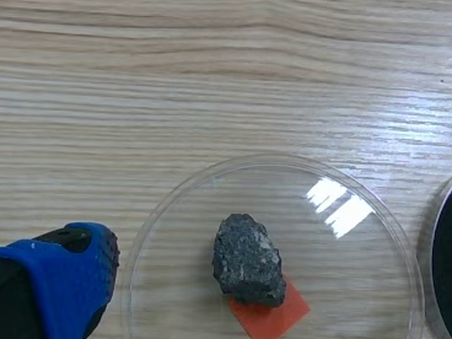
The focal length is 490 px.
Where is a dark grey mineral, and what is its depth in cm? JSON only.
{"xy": [246, 261], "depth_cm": 13.7}
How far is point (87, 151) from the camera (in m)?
0.163
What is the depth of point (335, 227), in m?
0.163
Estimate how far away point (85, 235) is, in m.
0.103
